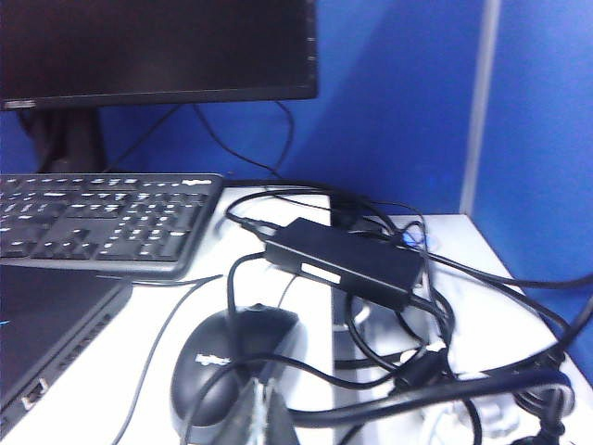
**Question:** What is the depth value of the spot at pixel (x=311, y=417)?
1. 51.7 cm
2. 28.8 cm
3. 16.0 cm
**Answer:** 3. 16.0 cm

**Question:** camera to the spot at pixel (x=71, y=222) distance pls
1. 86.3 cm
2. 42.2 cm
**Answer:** 2. 42.2 cm

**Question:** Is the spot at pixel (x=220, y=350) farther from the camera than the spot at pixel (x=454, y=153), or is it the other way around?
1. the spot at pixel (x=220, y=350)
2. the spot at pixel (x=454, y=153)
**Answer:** 2. the spot at pixel (x=454, y=153)

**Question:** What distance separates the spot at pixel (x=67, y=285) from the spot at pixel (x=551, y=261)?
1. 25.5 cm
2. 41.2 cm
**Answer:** 2. 41.2 cm

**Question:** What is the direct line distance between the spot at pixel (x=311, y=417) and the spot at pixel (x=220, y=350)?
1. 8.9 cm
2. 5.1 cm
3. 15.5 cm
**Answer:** 1. 8.9 cm

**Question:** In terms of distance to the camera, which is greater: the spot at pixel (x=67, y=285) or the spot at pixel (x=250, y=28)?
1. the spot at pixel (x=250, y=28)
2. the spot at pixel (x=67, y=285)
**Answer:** 1. the spot at pixel (x=250, y=28)

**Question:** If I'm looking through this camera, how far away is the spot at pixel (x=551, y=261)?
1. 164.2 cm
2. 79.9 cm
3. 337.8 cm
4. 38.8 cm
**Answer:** 4. 38.8 cm

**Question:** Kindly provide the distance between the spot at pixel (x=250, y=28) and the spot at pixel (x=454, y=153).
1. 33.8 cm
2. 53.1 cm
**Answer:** 1. 33.8 cm

